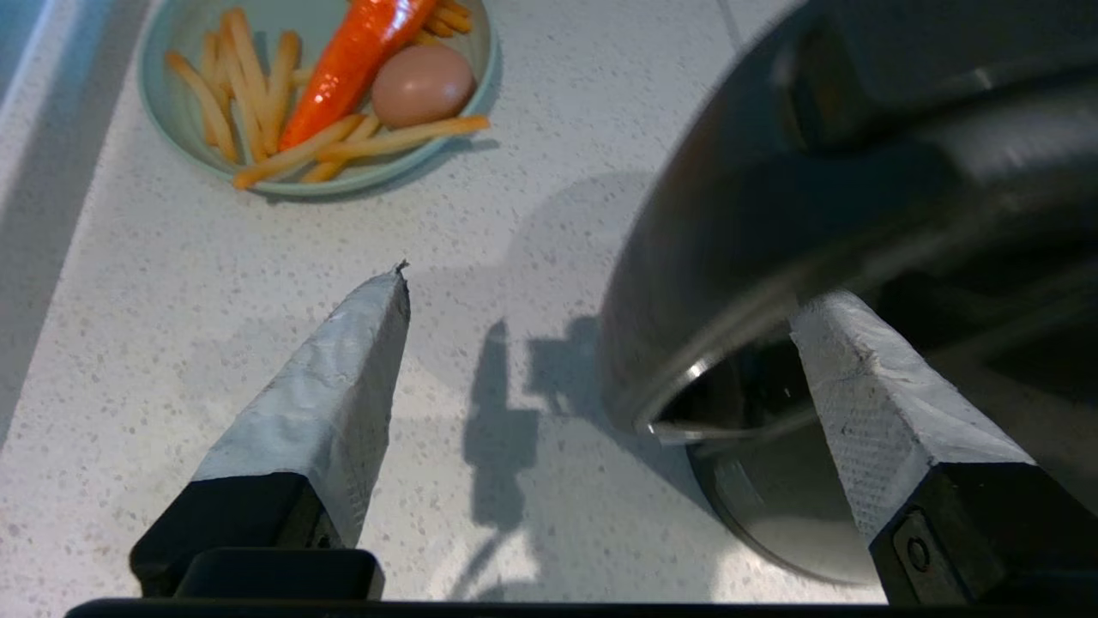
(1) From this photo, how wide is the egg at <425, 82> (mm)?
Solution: 56 millimetres
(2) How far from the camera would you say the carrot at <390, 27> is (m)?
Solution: 0.301 metres
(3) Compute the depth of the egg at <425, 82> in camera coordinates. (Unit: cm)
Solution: 30.0 centimetres
